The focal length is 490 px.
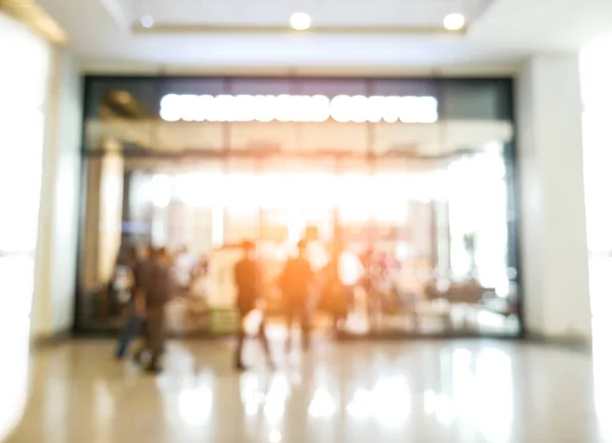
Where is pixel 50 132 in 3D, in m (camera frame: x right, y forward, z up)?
(-4.17, 8.05, 1.46)

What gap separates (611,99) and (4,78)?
34.6 ft

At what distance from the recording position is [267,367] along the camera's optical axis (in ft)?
21.3

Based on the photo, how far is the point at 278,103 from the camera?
9.09 metres

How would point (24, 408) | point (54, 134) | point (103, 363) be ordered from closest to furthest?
1. point (24, 408)
2. point (103, 363)
3. point (54, 134)

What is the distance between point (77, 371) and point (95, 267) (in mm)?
2941

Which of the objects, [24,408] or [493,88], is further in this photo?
[493,88]

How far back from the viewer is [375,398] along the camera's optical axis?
16.7ft

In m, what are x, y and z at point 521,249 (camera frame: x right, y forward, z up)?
(3.84, 8.78, -0.50)

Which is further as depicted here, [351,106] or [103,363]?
[351,106]

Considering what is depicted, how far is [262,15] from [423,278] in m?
5.24

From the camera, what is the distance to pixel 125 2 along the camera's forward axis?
278 inches

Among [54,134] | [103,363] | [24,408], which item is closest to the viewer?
[24,408]

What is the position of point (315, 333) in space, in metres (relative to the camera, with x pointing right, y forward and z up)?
(0.18, 9.04, -2.04)

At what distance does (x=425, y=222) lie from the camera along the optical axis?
9.11 m

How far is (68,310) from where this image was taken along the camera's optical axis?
28.0 ft

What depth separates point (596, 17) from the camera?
6.96 m

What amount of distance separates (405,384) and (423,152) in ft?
15.7

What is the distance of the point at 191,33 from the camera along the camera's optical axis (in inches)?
301

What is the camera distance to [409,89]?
9.16 meters

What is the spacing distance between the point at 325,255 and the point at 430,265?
1931 millimetres

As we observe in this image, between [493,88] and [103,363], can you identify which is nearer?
[103,363]

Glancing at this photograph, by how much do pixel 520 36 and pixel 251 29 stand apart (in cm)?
413
